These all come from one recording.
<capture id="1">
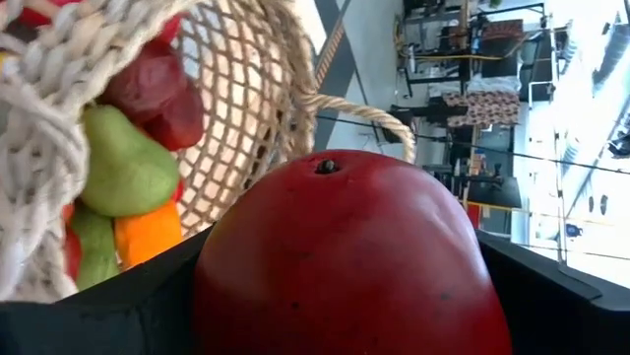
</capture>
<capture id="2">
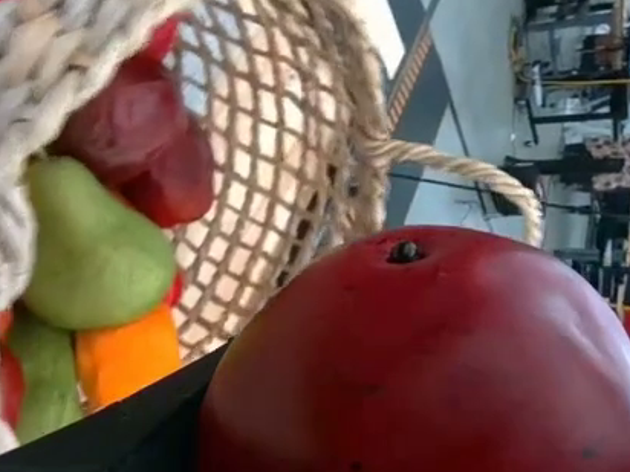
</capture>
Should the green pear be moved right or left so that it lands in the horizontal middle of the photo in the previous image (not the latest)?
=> right
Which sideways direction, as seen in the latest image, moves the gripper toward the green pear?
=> left
